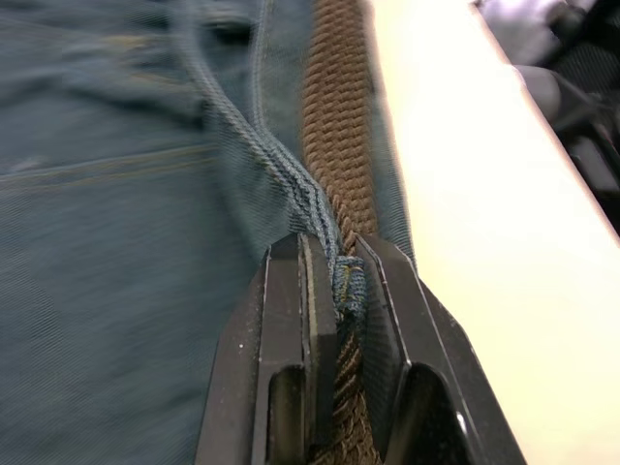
does the surface at (326,130) exceed 20 cm in distance from the camera
Format: JSON
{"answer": false}
How far from the camera would you say the surface at (32,249) is (cm)? Format: JSON
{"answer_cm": 12.1}
Distance of the surface at (334,425) relative to the surface at (300,271) (cm)? Format: JSON
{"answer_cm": 3.1}
